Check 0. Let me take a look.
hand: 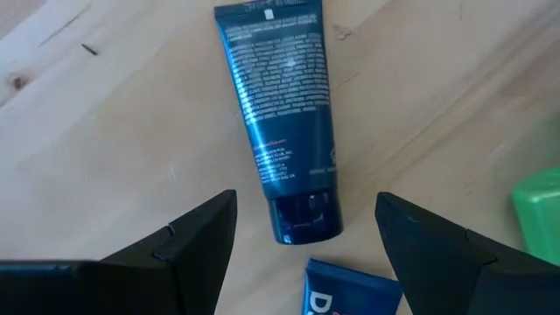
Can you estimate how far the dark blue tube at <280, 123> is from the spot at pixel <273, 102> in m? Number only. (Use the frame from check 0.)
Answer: 0.009
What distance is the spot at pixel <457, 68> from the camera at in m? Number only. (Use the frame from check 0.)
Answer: 0.129
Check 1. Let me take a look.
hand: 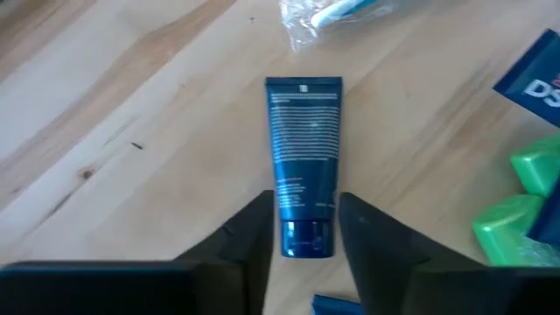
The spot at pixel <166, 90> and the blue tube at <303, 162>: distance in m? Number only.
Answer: 0.094
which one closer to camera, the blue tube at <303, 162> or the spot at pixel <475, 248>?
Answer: blue tube at <303, 162>
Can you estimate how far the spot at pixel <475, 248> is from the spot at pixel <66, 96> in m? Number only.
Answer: 0.258
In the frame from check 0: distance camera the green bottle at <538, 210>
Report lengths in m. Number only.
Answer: 0.121
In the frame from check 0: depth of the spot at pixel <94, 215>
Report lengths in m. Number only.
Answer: 0.126
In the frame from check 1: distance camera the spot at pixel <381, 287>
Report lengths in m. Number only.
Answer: 0.072
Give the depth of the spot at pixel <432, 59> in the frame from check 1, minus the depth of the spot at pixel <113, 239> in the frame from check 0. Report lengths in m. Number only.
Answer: 0.046
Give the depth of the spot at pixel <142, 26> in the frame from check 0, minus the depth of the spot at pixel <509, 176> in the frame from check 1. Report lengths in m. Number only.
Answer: -0.051
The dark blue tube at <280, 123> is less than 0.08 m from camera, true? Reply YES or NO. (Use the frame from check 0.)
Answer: NO
